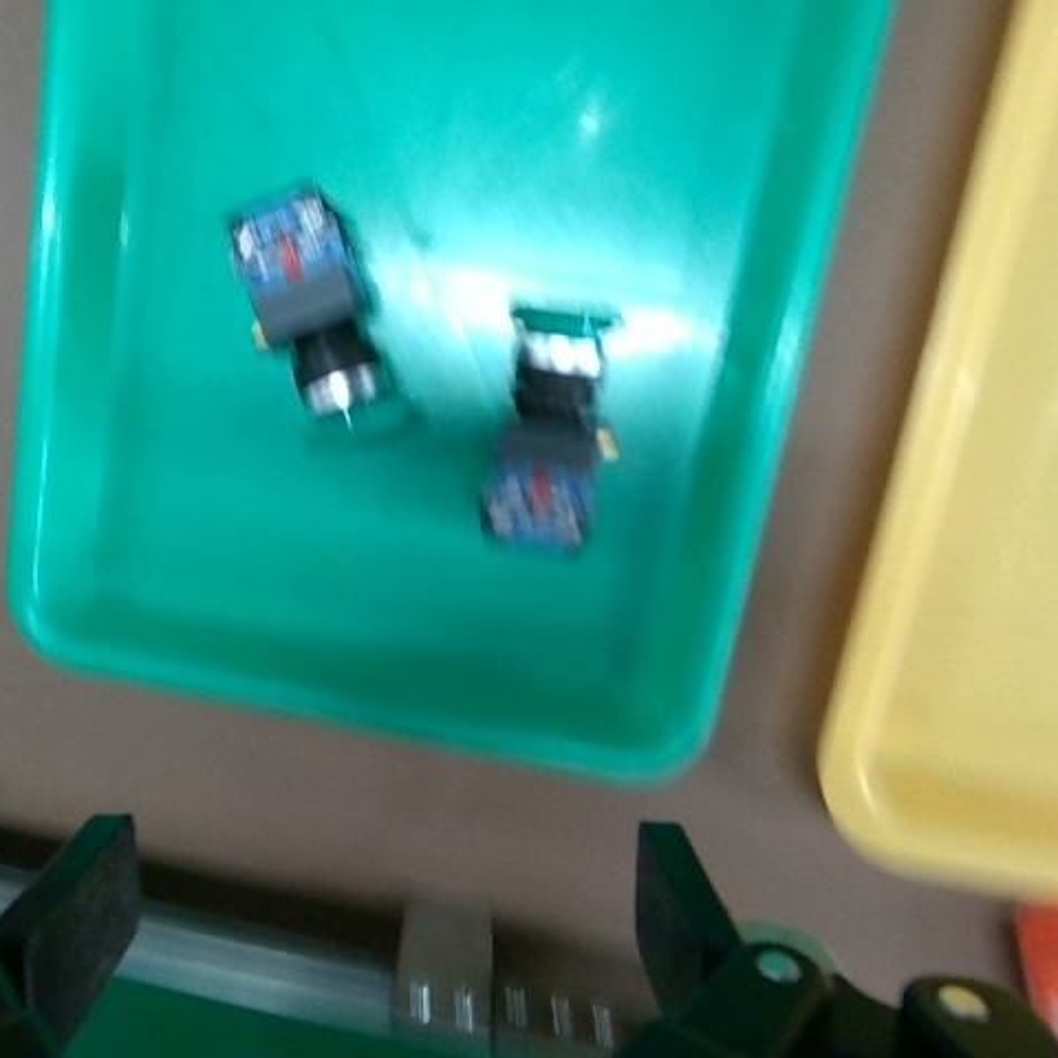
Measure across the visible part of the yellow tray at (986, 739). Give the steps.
Actual span ~ 24.4 cm
Edge pixels: (985, 133), (985, 887)
Span in the image = 887 - 133 = 754 px
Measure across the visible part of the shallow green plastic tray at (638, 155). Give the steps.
Actual span ~ 25.2 cm
Edge pixels: (27, 336), (792, 392)
Span in the image = sqrt((792 - 27)**2 + (392 - 336)**2) = 767 px
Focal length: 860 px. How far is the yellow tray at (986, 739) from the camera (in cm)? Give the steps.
Distance = focal length * actual span / span in the image = 860 * 24.4 / 754 = 27.8 cm
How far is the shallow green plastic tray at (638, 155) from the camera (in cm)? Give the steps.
Distance = focal length * actual span / span in the image = 860 * 25.2 / 767 = 28.3 cm
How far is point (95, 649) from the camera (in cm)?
30.6
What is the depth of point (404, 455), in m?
0.31
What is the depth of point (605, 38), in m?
0.27
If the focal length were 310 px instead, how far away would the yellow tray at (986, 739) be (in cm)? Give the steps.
Distance = focal length * actual span / span in the image = 310 * 24.4 / 754 = 10.0 cm
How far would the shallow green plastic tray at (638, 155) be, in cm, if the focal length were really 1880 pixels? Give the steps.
Distance = focal length * actual span / span in the image = 1880 * 25.2 / 767 = 61.8 cm
